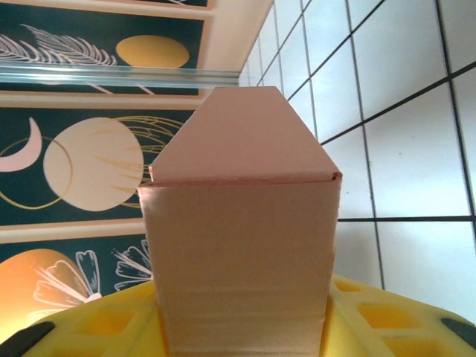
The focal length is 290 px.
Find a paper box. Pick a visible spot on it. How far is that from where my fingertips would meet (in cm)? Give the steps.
Where the fingertips would meet: at (244, 290), depth ~ 9.3 cm
Paper box: at (240, 202), depth ~ 5.9 cm
Ahead = object depth - fingertip depth = 5.9 - 9.3 = -3.4 cm
Right of the fingertips ~ -0.2 cm
Down from the fingertips ~ -3.0 cm
Distance = sqrt(ahead**2 + right**2 + down**2) = sqrt((-3.4)**2 + (-0.2)**2 + (-3.0)**2) = 4.5 cm
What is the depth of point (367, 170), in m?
0.301
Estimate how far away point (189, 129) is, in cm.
8.5
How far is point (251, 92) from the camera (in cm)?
13.1
